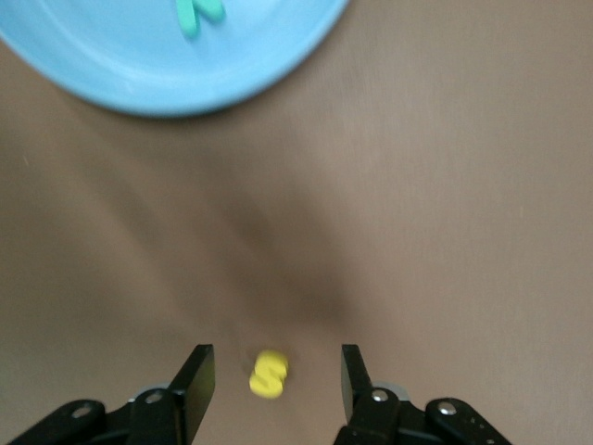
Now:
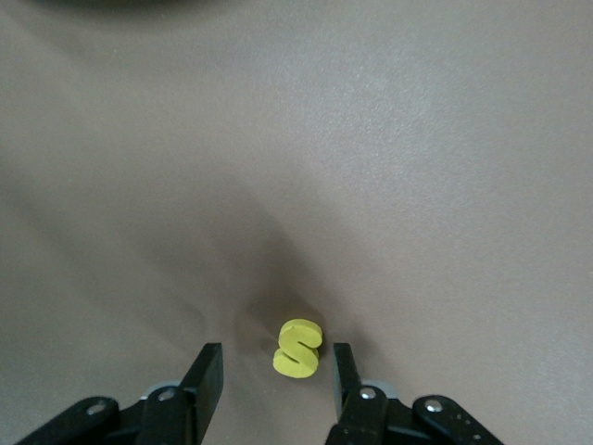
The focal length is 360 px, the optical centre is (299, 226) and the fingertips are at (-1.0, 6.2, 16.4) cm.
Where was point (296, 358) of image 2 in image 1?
[267, 382]
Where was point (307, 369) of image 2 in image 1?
[274, 392]
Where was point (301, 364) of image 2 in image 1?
[270, 388]
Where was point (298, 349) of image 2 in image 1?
[268, 375]
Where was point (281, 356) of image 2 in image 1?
[255, 379]
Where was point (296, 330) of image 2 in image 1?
[267, 359]
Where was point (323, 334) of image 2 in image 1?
[289, 364]
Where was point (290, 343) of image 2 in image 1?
[263, 369]
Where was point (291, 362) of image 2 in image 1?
[262, 385]
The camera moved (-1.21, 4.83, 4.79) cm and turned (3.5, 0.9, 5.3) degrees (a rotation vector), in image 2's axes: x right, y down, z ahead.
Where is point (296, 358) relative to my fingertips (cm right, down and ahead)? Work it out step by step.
Same point in image 1: (267, 382)
Lens distortion: small
With the camera's turn undone = (267, 382) rotated by (-3.5, -0.9, -5.3) degrees = (276, 412)
Shift in y = 412 − 358 = 54 px
Pixels from centre = 412 − 226 = 186 px
Depth = (focal length × move down − pixels from centre × move ahead) / shift = (360 × 4.83 − 186 × 4.79) / 54 = (1738.8 − 890.94) / 54 = 847.86 / 54 = 15.7 cm
Right of the camera = (x − centre x) × depth / focal length = (296 − 299) × 15.7 / 360 = -0.1 cm
Down from the camera = (y − centre y) × depth / focal length = (358 − 226) × 15.7 / 360 = 5.8 cm
From the fingertips = (right, down, depth) − fingertips = (-0.1, 5.8, 15.7) − (-1.0, 6.2, 16.4) = (0.9, -0.4, -0.7) cm
Would the fingertips close on that exact spot? yes
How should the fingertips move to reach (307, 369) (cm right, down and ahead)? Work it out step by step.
Same point in image 1: (274, 392)
Lens distortion: small
With the camera's turn undone = (274, 392) rotated by (-3.5, -0.9, -5.3) degrees = (284, 422)
Shift in y = 422 − 369 = 53 px
Pixels from centre = 422 − 226 = 196 px
Depth = (focal length × move down − pixels from centre × move ahead) / shift = (360 × 4.83 − 196 × 4.79) / 53 = (1738.8 − 938.84) / 53 = 799.96 / 53 = 15.1 cm
Right of the camera = (x − centre x) × depth / focal length = (307 − 299) × 15.1 / 360 = 0.3 cm
Down from the camera = (y − centre y) × depth / focal length = (369 − 226) × 15.1 / 360 = 6.0 cm
From the fingertips = (right, down, depth) − fingertips = (0.3, 6.0, 15.1) − (-1.0, 6.2, 16.4) = (1.3, -0.2, -1.3) cm
Would the fingertips close on that exact spot? yes
